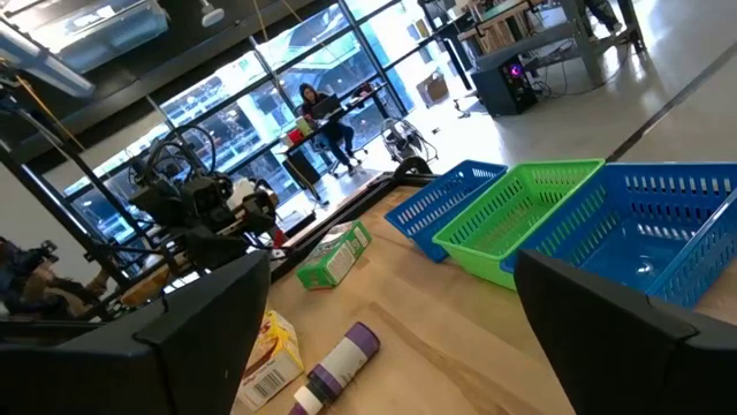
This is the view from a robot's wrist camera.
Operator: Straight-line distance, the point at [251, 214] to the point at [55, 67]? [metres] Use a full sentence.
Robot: The direct distance between the point at [251, 214] and the point at [55, 67] works out to 3.4 m.
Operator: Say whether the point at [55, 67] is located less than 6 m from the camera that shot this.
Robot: yes
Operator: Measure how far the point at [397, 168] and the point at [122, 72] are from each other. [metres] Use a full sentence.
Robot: Going straight from the point at [397, 168] to the point at [122, 72] covers 3.9 m.
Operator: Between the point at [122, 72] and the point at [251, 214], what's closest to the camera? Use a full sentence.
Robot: Depth-wise, of the point at [122, 72] and the point at [251, 214], the nearer is the point at [251, 214].
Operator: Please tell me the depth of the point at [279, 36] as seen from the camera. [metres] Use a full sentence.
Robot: The estimated depth of the point at [279, 36] from the camera is 3.9 m.
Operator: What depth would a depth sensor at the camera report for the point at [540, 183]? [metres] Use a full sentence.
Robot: The camera is separated from the point at [540, 183] by 0.4 m.
